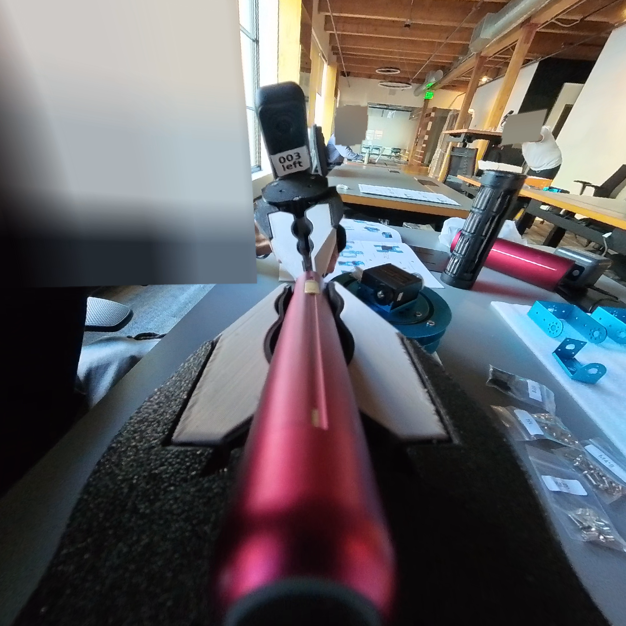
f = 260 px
the point at 509,68 z distance from camera (millimetres)	4868
sensor-to-point at 459,378 distance (millimetres)	279
distance between the point at 256,319 and the point at 509,68 (millimetres)	7520
